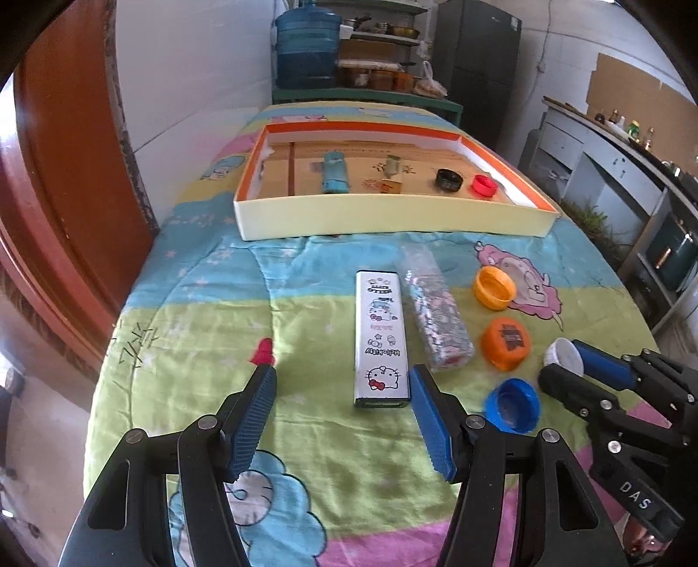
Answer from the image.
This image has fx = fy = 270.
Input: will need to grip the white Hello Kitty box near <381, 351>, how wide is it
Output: 2.5 centimeters
